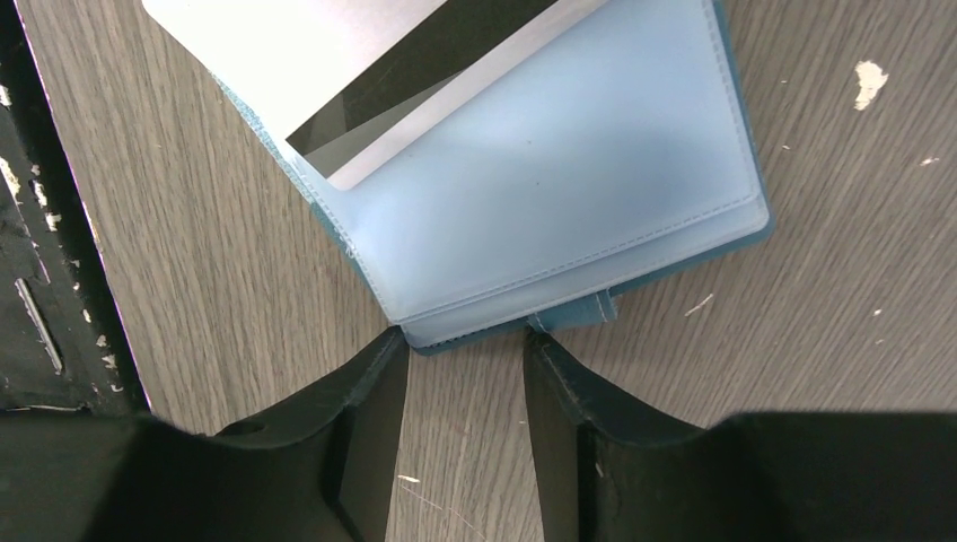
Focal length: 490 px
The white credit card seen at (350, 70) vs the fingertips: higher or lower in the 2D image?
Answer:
Higher.
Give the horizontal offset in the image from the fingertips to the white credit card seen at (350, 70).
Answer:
0.022m to the left.
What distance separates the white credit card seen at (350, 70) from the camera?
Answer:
Roughly 0.101m.
